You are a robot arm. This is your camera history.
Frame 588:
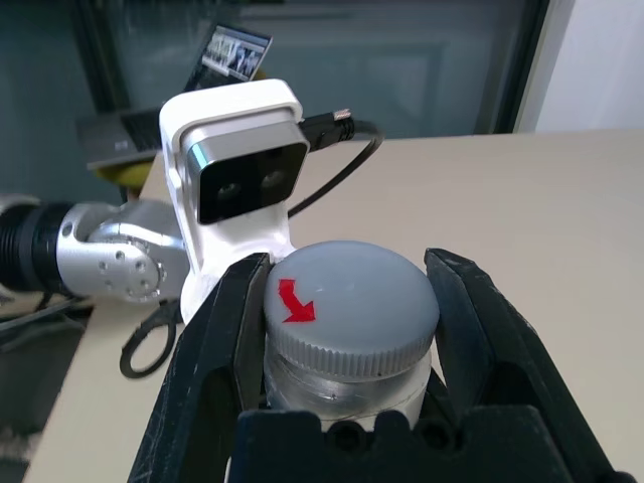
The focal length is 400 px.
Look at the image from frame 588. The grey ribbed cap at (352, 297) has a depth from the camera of 0.108 metres.
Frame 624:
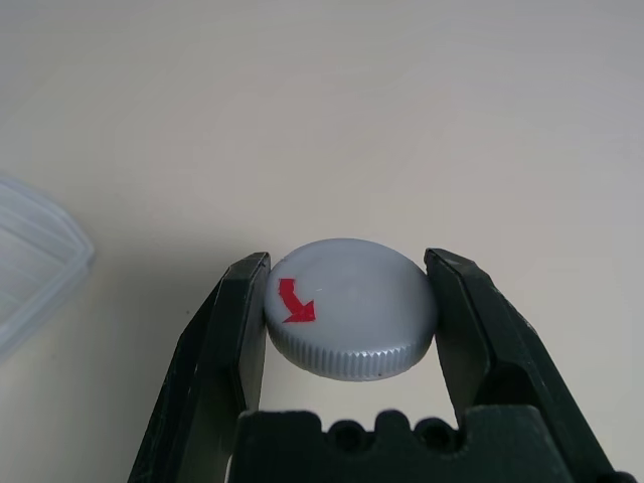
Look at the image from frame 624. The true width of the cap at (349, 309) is 0.046 metres.
